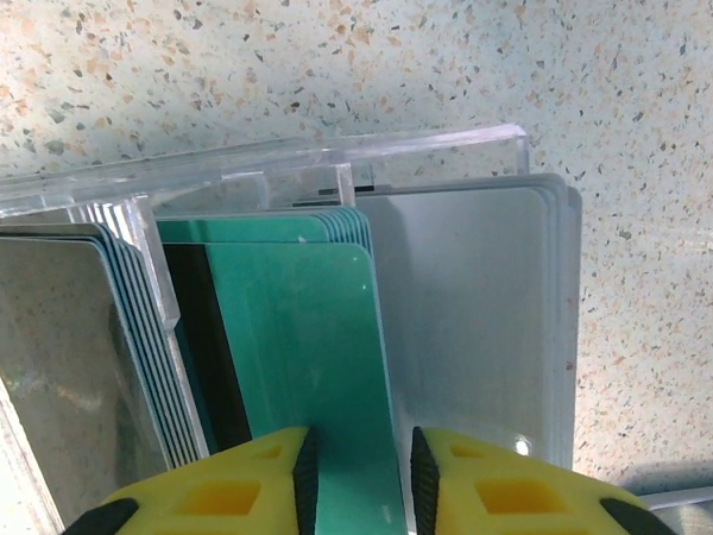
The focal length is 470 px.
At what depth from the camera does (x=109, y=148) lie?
11.5 centimetres

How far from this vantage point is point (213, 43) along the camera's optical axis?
0.119 meters

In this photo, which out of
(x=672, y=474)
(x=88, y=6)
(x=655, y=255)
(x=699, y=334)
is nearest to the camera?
(x=88, y=6)

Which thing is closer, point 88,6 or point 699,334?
point 88,6

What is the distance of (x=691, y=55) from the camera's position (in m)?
0.184

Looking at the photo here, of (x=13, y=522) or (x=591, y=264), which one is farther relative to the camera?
(x=591, y=264)

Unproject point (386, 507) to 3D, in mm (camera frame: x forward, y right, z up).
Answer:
(90, 6, -47)

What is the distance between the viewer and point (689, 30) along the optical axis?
0.181 m

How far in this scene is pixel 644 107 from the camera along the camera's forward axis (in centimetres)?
18.1

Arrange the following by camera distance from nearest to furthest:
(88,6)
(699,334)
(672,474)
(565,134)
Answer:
(88,6) < (565,134) < (699,334) < (672,474)

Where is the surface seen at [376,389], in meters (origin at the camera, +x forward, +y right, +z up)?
(0.082, 0.003, -0.022)

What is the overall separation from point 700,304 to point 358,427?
21.9 centimetres

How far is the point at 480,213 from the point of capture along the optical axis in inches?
3.42

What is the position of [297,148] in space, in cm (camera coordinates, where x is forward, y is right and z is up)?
(13.3, -1.7, 3.4)

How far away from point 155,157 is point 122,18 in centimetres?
3.2

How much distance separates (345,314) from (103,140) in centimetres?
8.0

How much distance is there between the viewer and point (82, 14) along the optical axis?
0.107 metres

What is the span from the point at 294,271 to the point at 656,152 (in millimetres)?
178

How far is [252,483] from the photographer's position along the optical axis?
0.227ft

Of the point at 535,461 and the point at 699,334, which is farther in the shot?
the point at 699,334

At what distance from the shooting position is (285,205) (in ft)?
0.443

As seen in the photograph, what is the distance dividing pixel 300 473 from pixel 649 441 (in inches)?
9.27
